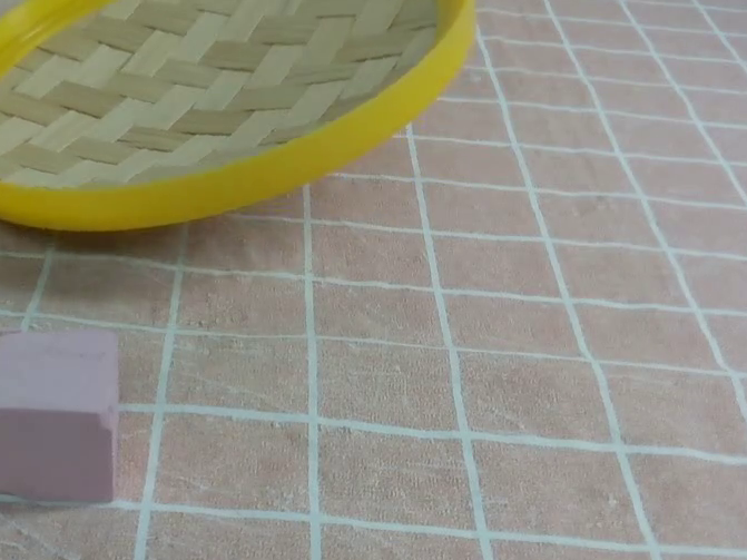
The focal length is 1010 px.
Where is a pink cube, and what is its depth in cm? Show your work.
Location: (53, 372)
Edges: (52, 332), (52, 500)
Size in pixels = 500 − 332 = 168 px
True size ≈ 4.8 cm
Distance from the camera = focal length × true size ÷ size in pixels = 1010 × 4.8 ÷ 168 = 28.9 cm
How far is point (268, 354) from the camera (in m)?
0.338
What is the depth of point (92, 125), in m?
0.420
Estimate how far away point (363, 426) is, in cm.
31.5
